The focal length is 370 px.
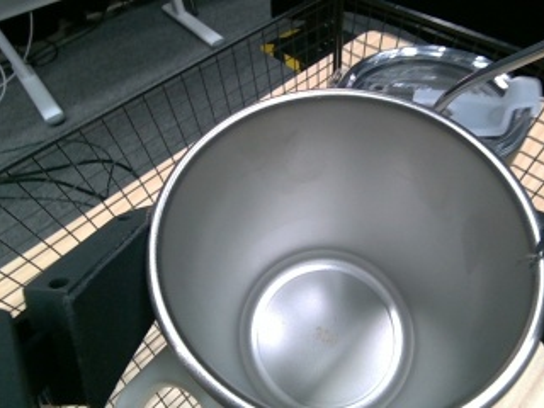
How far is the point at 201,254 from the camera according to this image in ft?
0.323

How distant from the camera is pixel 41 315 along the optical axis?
0.205ft

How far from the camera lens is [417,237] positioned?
0.106 m

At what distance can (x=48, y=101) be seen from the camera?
151.1 centimetres

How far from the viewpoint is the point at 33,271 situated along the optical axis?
33.4 centimetres

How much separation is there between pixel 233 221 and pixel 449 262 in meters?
0.061

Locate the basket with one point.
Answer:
(72,145)

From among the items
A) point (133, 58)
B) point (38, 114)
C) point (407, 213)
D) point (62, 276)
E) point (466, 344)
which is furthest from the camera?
point (133, 58)

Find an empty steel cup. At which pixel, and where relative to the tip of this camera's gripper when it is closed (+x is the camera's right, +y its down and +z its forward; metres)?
[344,264], offset (0.005, 0.013, 0.014)

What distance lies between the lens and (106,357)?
2.77 inches

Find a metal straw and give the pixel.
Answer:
(522, 58)

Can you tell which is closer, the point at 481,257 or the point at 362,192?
the point at 481,257

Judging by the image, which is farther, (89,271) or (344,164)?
(344,164)

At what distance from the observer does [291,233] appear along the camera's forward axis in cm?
12.4

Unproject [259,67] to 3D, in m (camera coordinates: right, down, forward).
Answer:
(-0.050, -0.568, 1.540)

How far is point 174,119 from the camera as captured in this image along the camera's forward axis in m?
1.434

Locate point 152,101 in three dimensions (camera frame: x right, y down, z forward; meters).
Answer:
(-0.476, -0.413, 1.526)

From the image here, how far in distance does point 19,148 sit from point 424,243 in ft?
5.335

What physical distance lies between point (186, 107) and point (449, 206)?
4.846 feet
